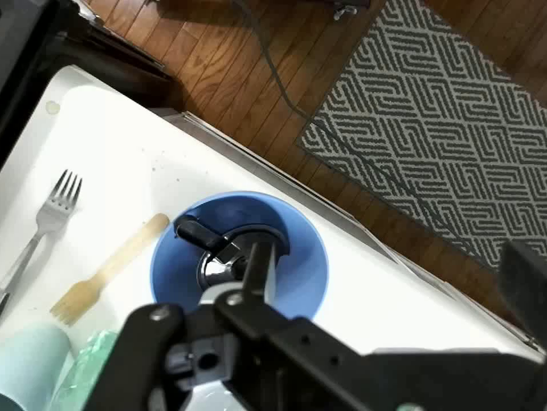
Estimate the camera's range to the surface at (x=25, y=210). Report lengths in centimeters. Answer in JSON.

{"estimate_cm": 44.4}

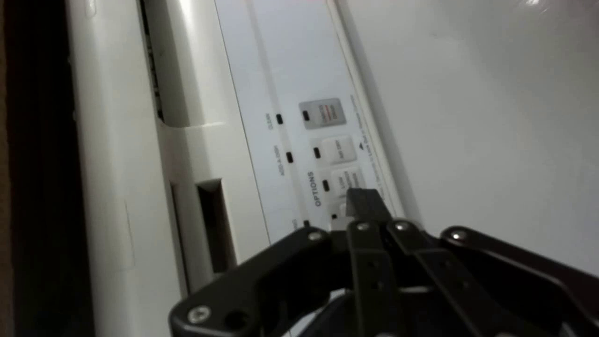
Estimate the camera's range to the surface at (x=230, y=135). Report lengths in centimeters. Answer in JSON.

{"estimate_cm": 17.4}

